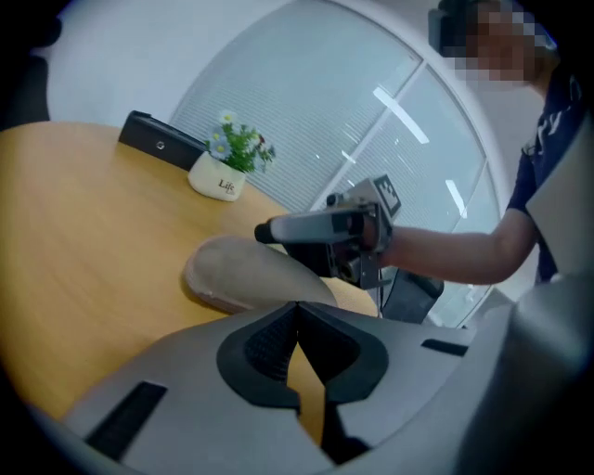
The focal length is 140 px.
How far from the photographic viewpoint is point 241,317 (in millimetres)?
76

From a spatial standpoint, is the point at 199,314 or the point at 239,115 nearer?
the point at 199,314

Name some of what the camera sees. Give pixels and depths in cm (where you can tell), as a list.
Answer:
- black box [157,143]
- flower pot [220,181]: 26.5 cm

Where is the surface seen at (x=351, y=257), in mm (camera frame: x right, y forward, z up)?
(65, 161, -27)

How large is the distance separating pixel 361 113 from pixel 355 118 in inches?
2.30

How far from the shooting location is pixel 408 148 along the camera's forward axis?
67.3cm

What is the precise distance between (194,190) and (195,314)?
0.293m

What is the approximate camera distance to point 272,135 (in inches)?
26.98

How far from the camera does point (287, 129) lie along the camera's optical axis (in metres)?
0.675

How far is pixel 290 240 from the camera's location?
13.7cm

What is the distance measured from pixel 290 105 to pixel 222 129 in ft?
2.337

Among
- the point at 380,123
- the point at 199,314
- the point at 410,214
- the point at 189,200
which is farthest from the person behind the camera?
the point at 410,214

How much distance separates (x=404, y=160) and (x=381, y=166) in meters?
0.183

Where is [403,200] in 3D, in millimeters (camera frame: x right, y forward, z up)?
(700, 781, 228)

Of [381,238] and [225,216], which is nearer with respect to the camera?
[381,238]

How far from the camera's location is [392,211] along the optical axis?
0.161 m

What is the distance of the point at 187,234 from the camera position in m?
0.170

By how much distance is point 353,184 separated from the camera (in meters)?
0.757
